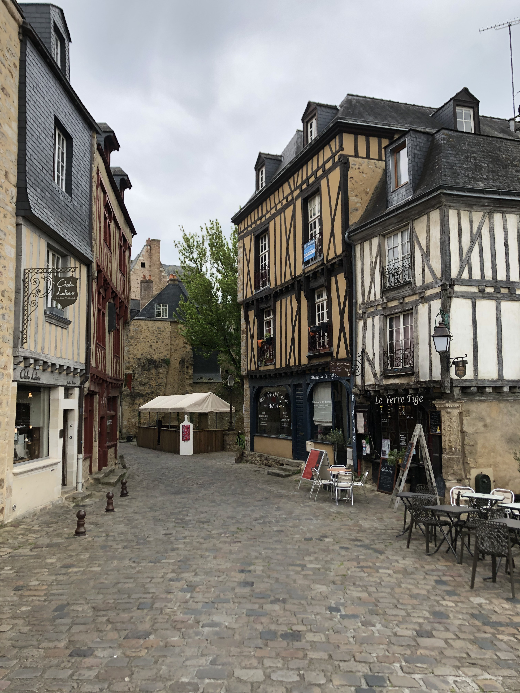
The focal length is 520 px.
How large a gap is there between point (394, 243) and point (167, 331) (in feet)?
63.6

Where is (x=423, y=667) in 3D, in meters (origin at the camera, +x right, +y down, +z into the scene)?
(1.04, 2.05, 3.35)

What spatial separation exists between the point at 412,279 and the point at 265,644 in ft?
24.9

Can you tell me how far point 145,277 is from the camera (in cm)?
3159

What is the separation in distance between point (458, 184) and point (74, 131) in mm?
7312

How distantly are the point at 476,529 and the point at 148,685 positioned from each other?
3310 millimetres

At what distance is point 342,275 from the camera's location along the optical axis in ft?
39.4

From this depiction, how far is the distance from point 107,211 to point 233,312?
8.87 meters

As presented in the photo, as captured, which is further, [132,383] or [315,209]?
[132,383]

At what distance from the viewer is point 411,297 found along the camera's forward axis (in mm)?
9906

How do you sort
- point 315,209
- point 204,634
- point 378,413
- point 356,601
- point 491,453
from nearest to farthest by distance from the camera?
point 204,634
point 356,601
point 491,453
point 378,413
point 315,209

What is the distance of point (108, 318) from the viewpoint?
14.0 m

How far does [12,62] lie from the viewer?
771cm

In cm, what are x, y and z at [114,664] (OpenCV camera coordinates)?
(-94, 205, 339)

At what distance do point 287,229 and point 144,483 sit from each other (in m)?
7.81

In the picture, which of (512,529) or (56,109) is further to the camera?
(56,109)

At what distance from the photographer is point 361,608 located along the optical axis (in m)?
4.38

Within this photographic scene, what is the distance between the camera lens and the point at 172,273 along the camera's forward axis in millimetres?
31125

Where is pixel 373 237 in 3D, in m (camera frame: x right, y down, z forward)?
(2.40, -2.30, 11.03)

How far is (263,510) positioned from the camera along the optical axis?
8.66 m

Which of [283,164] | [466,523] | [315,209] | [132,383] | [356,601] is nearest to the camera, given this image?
[356,601]

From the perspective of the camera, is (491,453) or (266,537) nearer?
(266,537)

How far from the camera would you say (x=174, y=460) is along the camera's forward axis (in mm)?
17562
